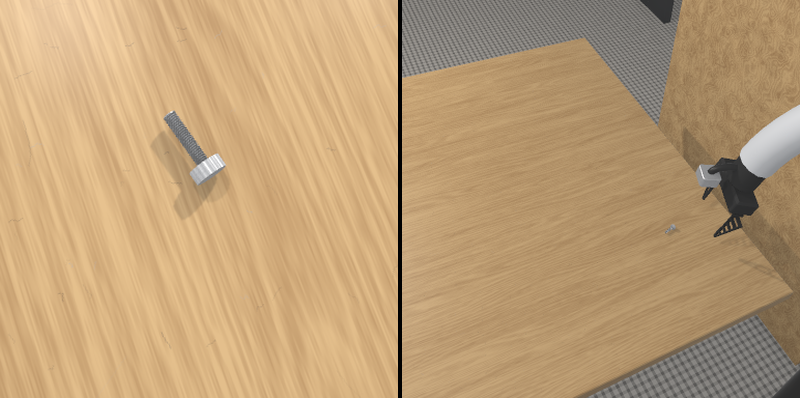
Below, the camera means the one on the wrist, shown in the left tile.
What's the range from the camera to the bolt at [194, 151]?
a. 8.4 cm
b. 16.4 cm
b
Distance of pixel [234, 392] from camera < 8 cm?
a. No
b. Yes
a
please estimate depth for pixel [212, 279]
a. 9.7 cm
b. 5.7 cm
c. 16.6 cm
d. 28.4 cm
c
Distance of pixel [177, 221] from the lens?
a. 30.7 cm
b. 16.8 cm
b
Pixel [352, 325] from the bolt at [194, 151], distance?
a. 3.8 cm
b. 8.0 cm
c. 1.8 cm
b
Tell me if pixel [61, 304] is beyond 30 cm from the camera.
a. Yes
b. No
b
